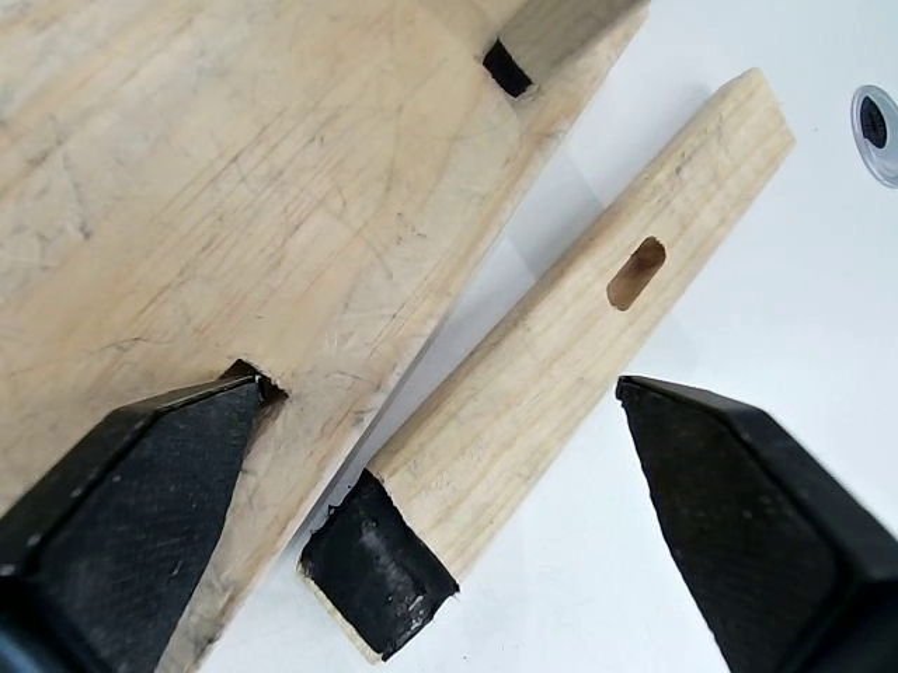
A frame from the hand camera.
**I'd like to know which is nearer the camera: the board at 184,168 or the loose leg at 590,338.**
Pretty sure it's the board.

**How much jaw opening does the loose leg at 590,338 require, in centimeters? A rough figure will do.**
roughly 4 cm

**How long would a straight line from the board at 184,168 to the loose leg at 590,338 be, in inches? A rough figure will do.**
That's roughly 5 in.

